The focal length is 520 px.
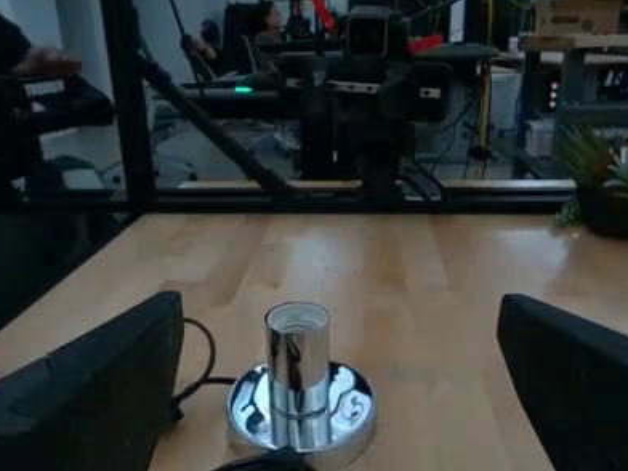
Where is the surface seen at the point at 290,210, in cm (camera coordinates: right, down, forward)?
(-3.5, -3.7, 76.0)

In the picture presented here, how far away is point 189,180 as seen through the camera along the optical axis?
84.5 cm

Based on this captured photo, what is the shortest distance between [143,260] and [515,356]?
569 mm

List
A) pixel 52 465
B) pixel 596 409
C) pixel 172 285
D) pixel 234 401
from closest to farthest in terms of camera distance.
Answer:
1. pixel 52 465
2. pixel 596 409
3. pixel 234 401
4. pixel 172 285

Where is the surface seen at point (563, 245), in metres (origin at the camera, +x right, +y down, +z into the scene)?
(0.289, 0.012, 0.617)

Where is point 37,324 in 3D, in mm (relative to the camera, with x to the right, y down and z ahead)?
(-262, 84, 479)

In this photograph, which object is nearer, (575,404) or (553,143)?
(575,404)

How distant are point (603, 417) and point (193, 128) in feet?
2.617

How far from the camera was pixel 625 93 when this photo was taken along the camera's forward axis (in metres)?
2.801

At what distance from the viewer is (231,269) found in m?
0.585

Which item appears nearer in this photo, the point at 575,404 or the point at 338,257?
the point at 575,404

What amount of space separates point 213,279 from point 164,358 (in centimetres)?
47.2

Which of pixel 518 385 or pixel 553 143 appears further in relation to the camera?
pixel 553 143

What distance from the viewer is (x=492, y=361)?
412mm

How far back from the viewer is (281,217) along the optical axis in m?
0.746

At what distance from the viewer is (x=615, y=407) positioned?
76mm

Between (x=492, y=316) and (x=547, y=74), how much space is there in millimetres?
2642

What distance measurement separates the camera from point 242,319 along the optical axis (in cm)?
48.1

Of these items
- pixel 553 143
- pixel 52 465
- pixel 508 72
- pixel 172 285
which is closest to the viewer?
pixel 52 465

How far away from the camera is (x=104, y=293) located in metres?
0.533

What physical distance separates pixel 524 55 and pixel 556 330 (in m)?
2.981

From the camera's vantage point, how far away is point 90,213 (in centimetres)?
78.8

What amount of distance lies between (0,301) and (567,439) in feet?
1.861
